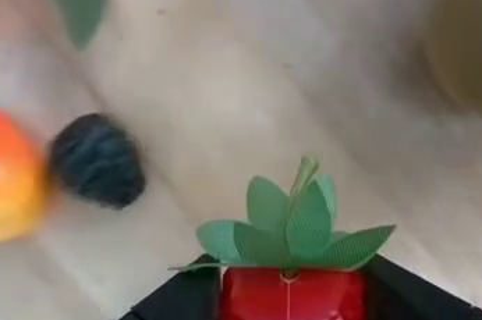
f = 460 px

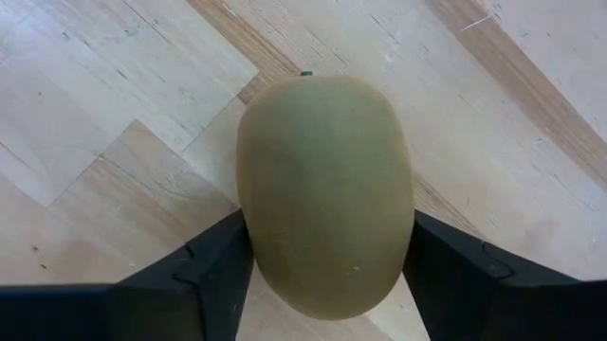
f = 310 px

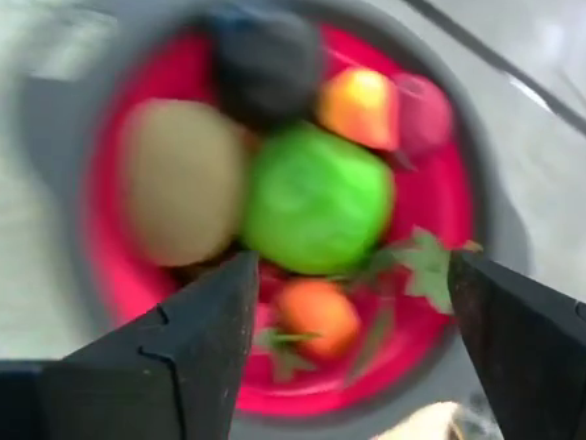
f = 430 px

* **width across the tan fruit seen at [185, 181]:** 51 millimetres.
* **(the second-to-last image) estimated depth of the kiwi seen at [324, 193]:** 76 millimetres.
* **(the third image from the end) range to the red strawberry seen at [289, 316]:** 88 millimetres.
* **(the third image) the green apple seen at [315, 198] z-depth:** 187 millimetres.
